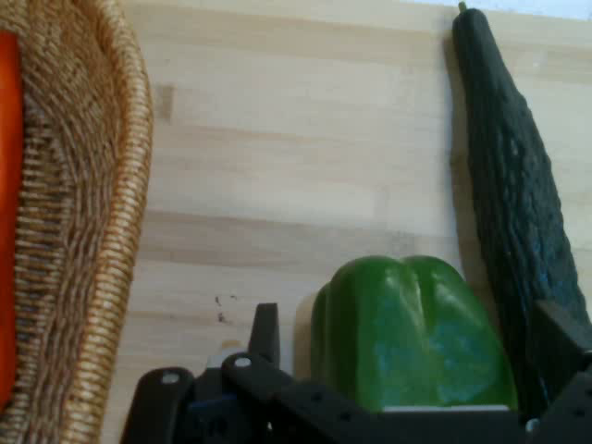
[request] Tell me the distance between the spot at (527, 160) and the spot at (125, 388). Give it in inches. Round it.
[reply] Straight line: 8 inches.
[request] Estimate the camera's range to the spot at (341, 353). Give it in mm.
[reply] Its depth is about 194 millimetres.
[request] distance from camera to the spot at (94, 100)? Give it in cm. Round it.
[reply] Around 25 centimetres.
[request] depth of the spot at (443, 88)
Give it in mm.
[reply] The depth is 300 millimetres.
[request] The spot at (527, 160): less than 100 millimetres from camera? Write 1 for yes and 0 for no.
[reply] 0
